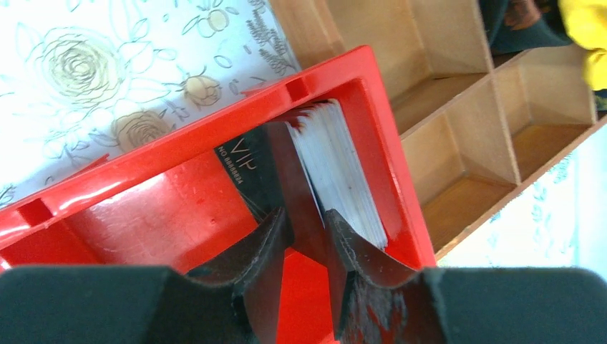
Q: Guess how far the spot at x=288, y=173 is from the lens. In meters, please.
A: around 0.146 m
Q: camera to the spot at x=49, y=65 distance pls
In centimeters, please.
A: around 14.5 cm
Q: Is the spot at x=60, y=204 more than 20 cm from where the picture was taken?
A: no
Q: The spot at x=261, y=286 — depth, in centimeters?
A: around 7.8 cm
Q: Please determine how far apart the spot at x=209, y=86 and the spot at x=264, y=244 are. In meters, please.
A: around 0.113 m
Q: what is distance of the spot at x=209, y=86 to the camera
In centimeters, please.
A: around 17.3 cm
